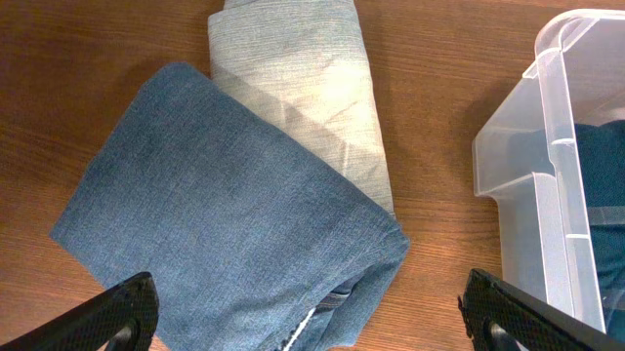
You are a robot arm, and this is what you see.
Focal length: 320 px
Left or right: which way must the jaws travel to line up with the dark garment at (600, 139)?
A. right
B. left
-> A
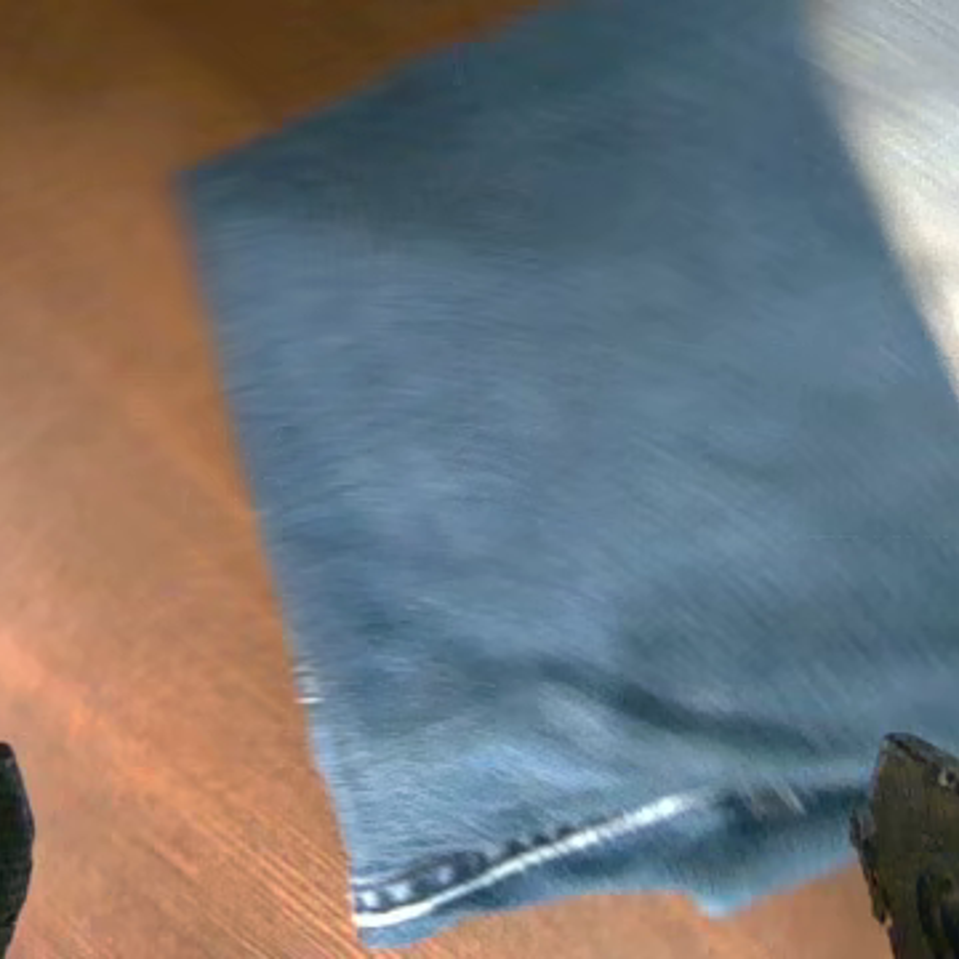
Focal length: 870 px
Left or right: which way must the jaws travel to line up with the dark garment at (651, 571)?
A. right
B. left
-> A
